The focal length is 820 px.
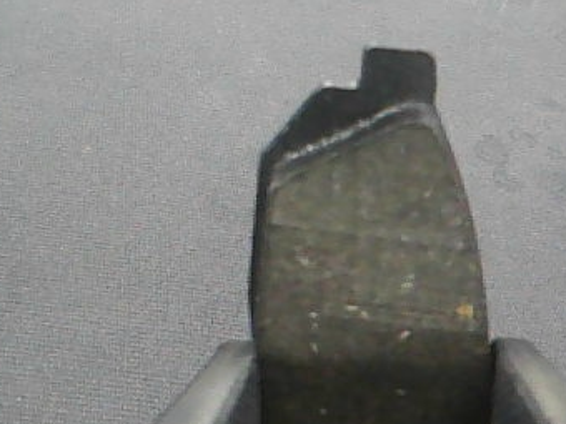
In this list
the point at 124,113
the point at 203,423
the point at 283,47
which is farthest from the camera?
the point at 283,47

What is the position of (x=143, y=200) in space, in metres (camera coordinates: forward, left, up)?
(0.429, 0.070, 0.006)

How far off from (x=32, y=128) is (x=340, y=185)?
0.371 m

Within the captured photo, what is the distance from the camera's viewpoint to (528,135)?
0.455 meters

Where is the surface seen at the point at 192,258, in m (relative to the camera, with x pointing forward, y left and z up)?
(0.401, 0.043, -0.022)

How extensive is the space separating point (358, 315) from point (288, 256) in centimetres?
1.4

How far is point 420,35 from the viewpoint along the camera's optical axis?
1.729 feet

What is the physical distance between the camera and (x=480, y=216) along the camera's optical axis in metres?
0.412

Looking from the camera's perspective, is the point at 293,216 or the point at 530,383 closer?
the point at 530,383

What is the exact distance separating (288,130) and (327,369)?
0.041 m

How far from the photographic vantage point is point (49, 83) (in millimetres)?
498

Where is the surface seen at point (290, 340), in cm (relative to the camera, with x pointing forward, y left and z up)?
(12.2, -0.1, -1.9)

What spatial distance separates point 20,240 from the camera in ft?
1.356

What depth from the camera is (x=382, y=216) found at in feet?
0.424

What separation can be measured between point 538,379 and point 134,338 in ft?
0.926

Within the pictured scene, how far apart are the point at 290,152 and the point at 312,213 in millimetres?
12

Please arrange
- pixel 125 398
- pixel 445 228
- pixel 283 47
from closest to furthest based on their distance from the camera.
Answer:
pixel 445 228
pixel 125 398
pixel 283 47

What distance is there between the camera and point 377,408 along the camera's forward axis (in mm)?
122

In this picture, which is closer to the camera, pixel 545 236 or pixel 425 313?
pixel 425 313

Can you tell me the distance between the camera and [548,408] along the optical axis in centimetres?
9.9

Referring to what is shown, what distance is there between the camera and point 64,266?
0.401 metres

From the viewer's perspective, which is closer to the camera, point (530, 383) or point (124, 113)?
point (530, 383)
